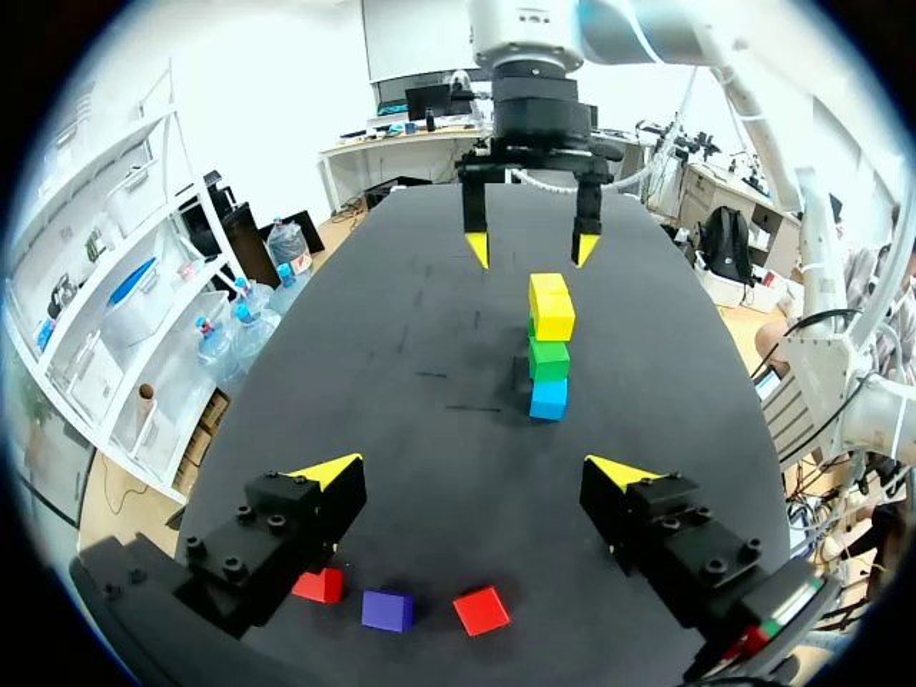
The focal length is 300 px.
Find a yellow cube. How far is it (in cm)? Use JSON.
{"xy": [554, 315], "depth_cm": 23.7}
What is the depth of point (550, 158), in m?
0.204
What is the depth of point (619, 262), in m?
0.448
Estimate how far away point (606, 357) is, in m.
0.317
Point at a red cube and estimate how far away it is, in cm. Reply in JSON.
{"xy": [322, 587], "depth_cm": 15.0}
